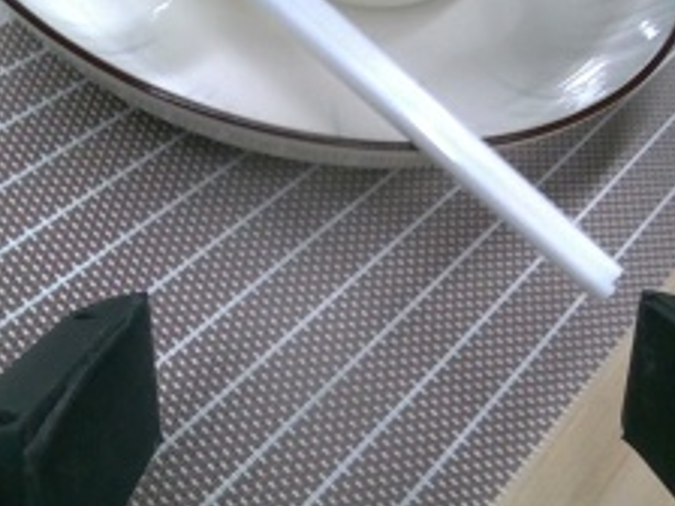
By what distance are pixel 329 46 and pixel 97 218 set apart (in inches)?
2.32

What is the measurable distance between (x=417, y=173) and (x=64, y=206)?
0.079 m

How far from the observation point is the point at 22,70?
0.150 meters

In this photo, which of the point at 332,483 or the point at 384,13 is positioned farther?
the point at 384,13

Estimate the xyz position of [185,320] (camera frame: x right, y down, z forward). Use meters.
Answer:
(-0.030, 0.013, 0.128)

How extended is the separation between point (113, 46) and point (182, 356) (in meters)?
0.069

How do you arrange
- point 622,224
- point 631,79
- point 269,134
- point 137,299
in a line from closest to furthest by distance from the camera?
point 137,299
point 269,134
point 631,79
point 622,224

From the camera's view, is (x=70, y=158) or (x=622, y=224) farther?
(x=622, y=224)

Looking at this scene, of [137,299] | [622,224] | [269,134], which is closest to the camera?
[137,299]

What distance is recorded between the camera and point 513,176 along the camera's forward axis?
0.115 m

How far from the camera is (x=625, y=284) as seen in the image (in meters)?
0.154

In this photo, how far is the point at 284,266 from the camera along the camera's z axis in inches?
5.45

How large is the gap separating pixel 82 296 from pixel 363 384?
0.058m

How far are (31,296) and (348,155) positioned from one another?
0.218 feet

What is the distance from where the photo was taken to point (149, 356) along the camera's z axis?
0.091m

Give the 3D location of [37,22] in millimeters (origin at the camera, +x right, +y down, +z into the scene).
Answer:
(-52, -40, 115)

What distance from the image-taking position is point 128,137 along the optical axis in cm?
14.7

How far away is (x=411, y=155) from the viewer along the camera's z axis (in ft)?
0.398

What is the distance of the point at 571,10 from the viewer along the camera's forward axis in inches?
6.86

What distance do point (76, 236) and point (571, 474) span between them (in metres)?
0.110

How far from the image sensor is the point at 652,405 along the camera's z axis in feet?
0.293

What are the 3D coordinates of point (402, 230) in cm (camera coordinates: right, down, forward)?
(1.5, -0.5, 14.9)

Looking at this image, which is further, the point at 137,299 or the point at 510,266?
the point at 510,266
